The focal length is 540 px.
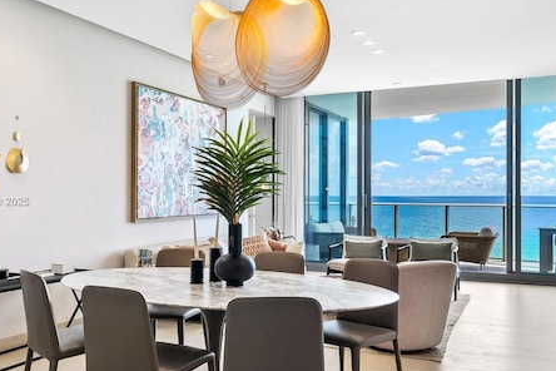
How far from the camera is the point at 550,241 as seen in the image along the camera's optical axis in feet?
24.5

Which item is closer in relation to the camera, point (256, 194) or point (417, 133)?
point (256, 194)

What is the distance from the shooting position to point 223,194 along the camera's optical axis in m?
3.04

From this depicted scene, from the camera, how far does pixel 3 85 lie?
4.13 metres

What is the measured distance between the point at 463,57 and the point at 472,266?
358 centimetres

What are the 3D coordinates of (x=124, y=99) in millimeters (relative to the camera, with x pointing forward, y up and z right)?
(5423, 862, -1546)

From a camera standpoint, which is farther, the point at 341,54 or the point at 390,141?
the point at 390,141

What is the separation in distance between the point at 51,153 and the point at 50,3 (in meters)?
1.22

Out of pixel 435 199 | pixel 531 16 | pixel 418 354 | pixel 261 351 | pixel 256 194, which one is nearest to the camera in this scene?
pixel 261 351

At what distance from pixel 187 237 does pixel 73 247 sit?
1.81 metres

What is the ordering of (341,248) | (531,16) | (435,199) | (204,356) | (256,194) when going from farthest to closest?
(435,199)
(341,248)
(531,16)
(256,194)
(204,356)

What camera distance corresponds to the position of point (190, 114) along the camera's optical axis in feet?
21.0

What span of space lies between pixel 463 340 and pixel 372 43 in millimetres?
2996

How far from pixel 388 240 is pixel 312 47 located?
471 centimetres

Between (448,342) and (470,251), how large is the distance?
10.1 ft

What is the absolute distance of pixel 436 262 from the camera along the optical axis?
409 centimetres

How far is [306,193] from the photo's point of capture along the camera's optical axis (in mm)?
8790

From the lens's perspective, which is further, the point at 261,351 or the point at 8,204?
the point at 8,204

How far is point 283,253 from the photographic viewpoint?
3802mm

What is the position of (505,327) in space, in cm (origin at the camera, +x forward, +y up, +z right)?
(497, -132, 210)

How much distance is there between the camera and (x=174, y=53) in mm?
5981

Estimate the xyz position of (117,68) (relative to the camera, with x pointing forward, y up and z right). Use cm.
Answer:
(532, 115, -159)

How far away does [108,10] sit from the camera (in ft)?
14.9
